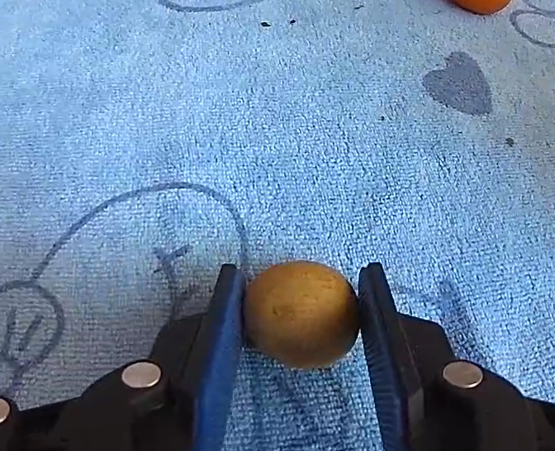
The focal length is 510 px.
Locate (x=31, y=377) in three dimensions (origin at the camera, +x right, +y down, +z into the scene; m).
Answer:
(-0.064, 0.042, 0.119)

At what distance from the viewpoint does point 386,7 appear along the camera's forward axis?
0.714ft

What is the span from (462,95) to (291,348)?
0.130 m

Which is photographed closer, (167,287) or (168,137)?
(167,287)

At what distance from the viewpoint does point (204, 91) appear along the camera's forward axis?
7.05 inches

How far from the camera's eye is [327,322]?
0.374 feet

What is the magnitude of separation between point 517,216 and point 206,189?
0.103 metres

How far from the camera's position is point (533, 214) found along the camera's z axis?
15.9 centimetres

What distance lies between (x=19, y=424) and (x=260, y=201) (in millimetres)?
101

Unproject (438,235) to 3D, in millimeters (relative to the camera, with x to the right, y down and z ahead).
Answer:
(51, 4, 155)

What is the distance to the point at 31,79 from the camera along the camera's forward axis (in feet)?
0.576

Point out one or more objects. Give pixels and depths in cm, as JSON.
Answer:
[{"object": "kiwi", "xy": [301, 314], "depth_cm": 11.3}]

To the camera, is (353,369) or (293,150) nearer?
(353,369)

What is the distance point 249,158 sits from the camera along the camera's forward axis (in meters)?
0.165

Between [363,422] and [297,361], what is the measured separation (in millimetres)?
25

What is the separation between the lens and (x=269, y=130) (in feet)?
0.565

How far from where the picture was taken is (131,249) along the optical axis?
144mm
